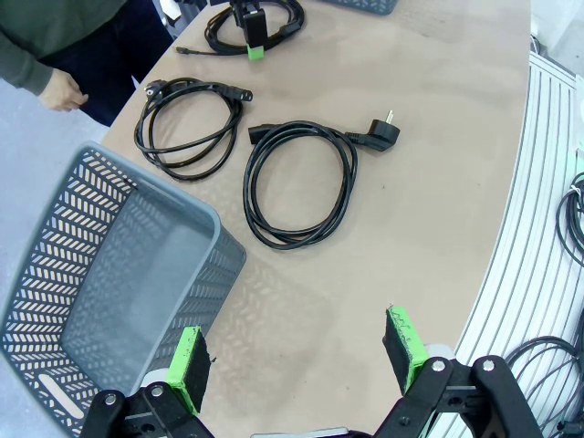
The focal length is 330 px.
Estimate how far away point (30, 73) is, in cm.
48.5
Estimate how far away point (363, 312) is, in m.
0.364
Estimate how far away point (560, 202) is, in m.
0.481
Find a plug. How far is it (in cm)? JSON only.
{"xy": [381, 136], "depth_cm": 38.5}
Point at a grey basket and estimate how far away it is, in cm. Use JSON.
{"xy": [132, 262], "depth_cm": 41.3}
